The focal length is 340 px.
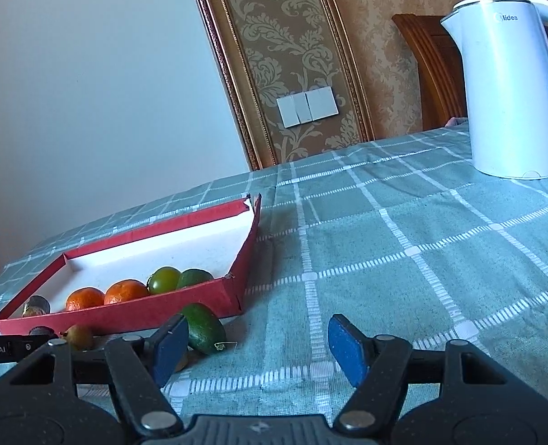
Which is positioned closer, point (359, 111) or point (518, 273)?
point (518, 273)

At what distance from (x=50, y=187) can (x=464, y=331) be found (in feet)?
3.675

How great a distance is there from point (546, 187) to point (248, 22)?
853mm

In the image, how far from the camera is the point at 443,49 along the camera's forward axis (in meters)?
0.958

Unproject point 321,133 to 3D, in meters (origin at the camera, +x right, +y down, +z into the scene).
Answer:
(0.144, -0.269, 0.985)

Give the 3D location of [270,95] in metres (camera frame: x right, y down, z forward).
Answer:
(-0.009, -0.364, 0.920)

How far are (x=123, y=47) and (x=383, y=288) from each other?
0.978 metres

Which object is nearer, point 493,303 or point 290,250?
point 493,303

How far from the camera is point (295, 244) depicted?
0.348m

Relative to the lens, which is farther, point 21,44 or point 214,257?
point 21,44

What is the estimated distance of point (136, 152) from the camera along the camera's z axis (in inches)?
36.87

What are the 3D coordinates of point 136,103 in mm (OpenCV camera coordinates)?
(-400, -355, 896)

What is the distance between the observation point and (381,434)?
0.172ft

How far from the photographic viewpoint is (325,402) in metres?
0.157

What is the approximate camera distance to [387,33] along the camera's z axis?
3.292ft

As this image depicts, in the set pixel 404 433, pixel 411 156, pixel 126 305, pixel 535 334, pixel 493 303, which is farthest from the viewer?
pixel 411 156

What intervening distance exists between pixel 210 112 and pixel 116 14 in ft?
1.453

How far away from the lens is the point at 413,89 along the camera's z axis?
3.532 ft

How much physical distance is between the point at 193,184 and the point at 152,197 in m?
0.133

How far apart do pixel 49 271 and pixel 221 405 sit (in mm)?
386

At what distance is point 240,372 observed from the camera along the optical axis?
7.72 inches

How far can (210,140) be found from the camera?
3.155 ft

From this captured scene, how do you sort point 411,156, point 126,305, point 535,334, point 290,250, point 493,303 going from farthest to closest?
point 411,156
point 290,250
point 126,305
point 493,303
point 535,334
